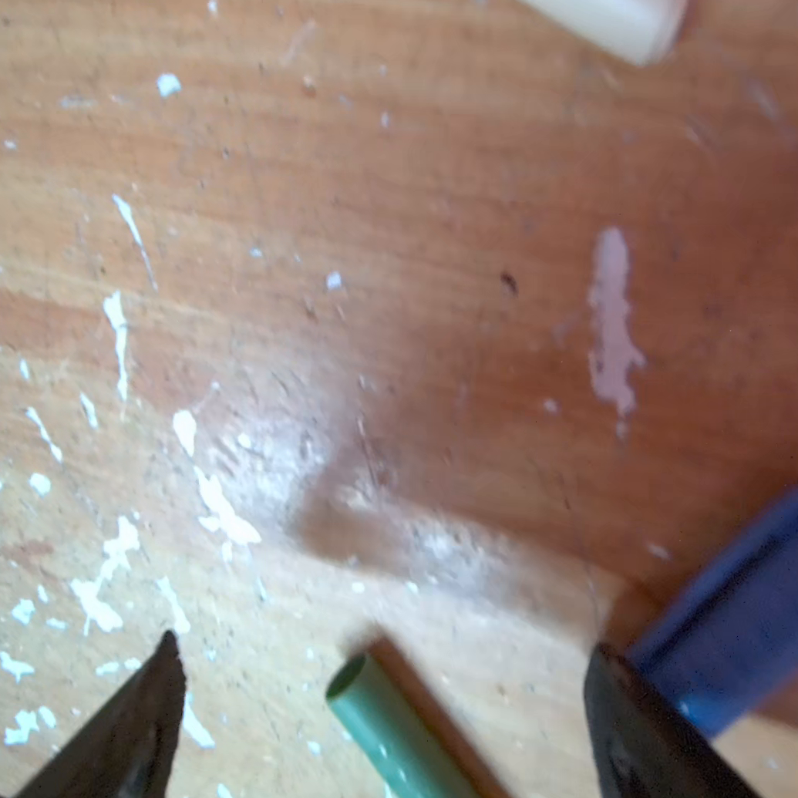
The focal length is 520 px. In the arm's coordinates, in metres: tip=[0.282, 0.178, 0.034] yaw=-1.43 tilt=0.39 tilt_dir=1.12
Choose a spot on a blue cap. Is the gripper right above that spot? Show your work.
Blue cap: at (782, 601)
Where the gripper would land: (406, 605)
Error right in the image: about 0.063 m
Error up in the image: about 0.021 m
Image right, in the arm's axes = (cos(yaw), sin(yaw)) = (cos(-1.43), sin(-1.43)) = (0.140, -0.990)
Image up, in the arm's axes = (-sin(yaw), cos(yaw)) = (0.990, 0.140)
Move = error right * image right + error up * image up = 0.063 * (0.140, -0.990) + 0.021 * (0.990, 0.140) = (0.030, -0.059) m
New position = tip + move = (0.282, 0.178) + (0.030, -0.059) = (0.312, 0.119) m
Distance to move = sqrt(0.030^2 + (-0.059)^2) = 0.066 m
Lined up (within 0.02 m)? 0.066 >= 0.02, so no
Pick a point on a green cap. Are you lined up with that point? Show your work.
Green cap: at (413, 762)
Where the gripper would land: (406, 605)
Error right in the image: about 0.004 m
Error up in the image: about -0.027 m
Image right, in the arm's axes = (cos(yaw), sin(yaw)) = (cos(-1.43), sin(-1.43)) = (0.140, -0.990)
Image up, in the arm's axes = (-sin(yaw), cos(yaw)) = (0.990, 0.140)
Move = error right * image right + error up * image up = 0.004 * (0.140, -0.990) + (-0.027) * (0.990, 0.140) = (-0.026, -0.008) m
New position = tip + move = (0.282, 0.178) + (-0.026, -0.008) = (0.256, 0.170) m
Distance to move = sqrt((-0.026)^2 + (-0.008)^2) = 0.027 m
Lined up (within 0.02 m)? 0.027 >= 0.02, so no
